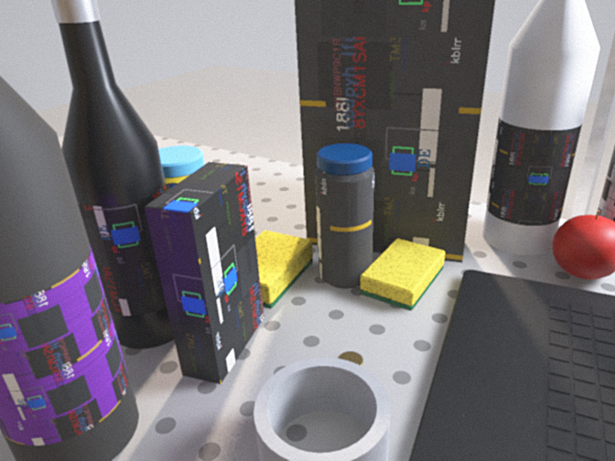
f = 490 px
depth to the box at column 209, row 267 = 38 centimetres
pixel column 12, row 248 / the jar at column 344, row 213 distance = 30 centimetres
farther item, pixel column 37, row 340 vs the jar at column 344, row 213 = the jar at column 344, row 213
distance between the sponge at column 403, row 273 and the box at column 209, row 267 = 22 centimetres
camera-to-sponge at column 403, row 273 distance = 52 centimetres
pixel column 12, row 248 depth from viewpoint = 27 centimetres
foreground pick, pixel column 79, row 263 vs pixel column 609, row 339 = pixel column 79, row 263
